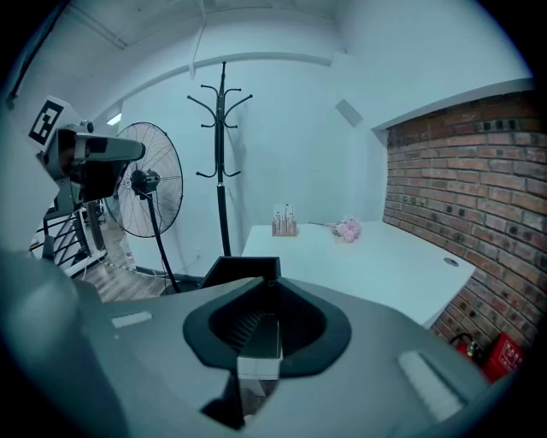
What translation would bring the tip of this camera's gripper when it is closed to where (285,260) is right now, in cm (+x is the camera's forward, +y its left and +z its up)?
(24.5, -4.2, -7.1)

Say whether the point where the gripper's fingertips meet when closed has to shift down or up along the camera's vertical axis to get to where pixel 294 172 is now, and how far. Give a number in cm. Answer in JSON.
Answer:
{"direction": "up", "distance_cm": 36.6}

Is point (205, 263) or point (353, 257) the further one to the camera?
point (205, 263)

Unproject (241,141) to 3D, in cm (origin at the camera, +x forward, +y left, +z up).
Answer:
(83.2, 22.1, 53.3)

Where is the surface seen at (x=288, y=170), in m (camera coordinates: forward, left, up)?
(0.882, -0.112, 0.324)

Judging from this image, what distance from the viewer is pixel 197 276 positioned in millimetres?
1122

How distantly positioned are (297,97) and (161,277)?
2.17 m

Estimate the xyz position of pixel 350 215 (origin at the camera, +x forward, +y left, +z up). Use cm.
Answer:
(91.7, -60.9, 1.0)

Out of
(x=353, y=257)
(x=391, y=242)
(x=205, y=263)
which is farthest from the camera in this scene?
(x=205, y=263)

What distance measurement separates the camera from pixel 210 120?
77.3 centimetres

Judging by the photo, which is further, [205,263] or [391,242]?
[205,263]

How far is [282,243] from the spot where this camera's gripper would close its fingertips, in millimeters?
358

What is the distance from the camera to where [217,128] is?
0.61 m

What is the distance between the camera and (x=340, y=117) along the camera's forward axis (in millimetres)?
768

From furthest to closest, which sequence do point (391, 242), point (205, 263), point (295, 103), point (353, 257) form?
point (205, 263), point (295, 103), point (391, 242), point (353, 257)

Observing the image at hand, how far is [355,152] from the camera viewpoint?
78.5cm

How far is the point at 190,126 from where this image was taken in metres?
0.78

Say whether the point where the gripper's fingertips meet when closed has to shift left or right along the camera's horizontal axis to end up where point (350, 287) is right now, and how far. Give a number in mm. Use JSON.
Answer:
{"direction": "right", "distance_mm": 174}

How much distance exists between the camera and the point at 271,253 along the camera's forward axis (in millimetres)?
387

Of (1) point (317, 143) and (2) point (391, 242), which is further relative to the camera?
(1) point (317, 143)

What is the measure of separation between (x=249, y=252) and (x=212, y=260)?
2.857ft

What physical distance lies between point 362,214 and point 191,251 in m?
1.44

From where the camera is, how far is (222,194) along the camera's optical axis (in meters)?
0.73

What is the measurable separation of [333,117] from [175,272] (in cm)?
202.0

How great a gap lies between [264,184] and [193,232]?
0.72 meters

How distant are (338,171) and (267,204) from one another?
588mm

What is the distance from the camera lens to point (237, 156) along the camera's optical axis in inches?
33.93
